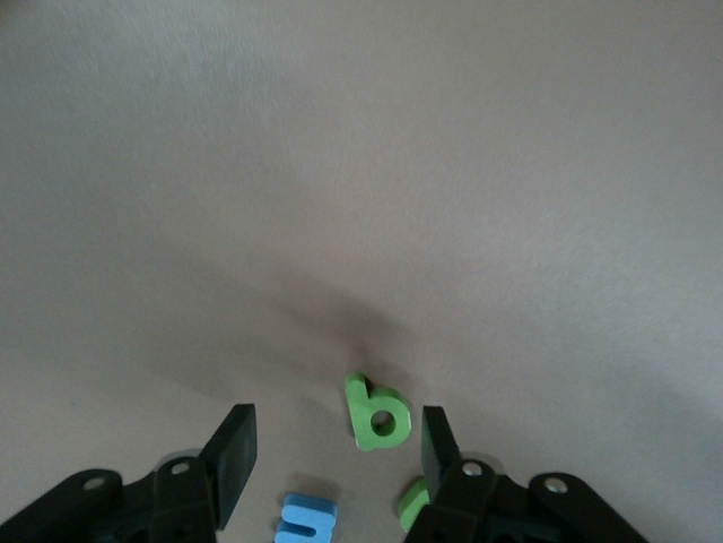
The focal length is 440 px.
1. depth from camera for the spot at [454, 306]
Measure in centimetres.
Approximately 17.4 centimetres.
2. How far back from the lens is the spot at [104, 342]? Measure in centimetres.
Approximately 17.6 centimetres.
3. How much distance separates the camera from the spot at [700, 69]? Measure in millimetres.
Approximately 157 millimetres.
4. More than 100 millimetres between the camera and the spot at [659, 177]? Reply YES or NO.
YES.
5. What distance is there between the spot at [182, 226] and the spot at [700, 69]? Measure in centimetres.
Approximately 19.9 centimetres.
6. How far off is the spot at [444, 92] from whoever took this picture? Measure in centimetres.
Approximately 15.7 centimetres.
